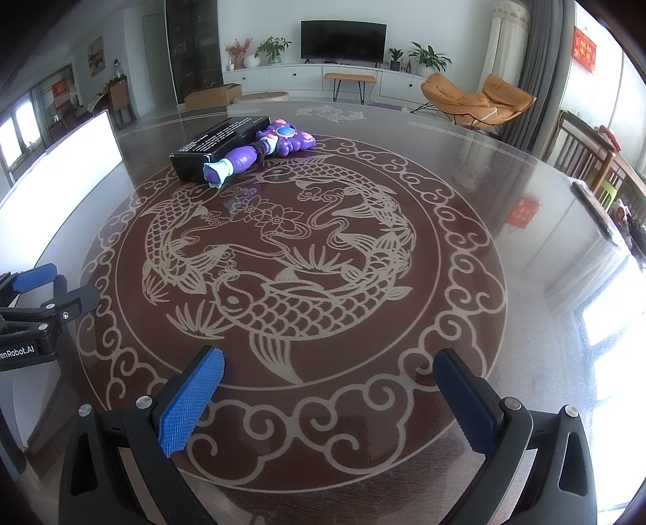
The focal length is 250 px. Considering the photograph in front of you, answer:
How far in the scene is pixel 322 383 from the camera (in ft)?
0.38

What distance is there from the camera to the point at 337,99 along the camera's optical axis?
2115 millimetres

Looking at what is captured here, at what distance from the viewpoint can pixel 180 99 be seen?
2.32 m

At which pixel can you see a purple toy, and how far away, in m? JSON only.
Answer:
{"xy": [258, 149], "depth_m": 0.206}

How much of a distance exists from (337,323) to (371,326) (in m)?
0.02

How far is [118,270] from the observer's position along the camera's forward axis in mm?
152

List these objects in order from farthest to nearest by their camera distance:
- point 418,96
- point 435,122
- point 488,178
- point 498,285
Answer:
point 418,96
point 435,122
point 488,178
point 498,285

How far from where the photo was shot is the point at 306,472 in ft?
0.29

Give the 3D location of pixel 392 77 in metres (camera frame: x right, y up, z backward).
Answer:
(0.649, 2.006, -1.841)

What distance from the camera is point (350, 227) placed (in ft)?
0.59

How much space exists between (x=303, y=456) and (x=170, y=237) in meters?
0.18

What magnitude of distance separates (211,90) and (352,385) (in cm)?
309.6

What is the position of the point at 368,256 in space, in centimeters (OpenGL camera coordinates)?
(2.7, 1.5, -16.5)

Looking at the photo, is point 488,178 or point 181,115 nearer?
point 488,178

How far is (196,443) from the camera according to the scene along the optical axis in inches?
3.62

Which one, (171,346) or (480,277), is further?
(480,277)

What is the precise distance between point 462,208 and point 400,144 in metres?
0.14

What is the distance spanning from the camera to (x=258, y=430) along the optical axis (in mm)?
100
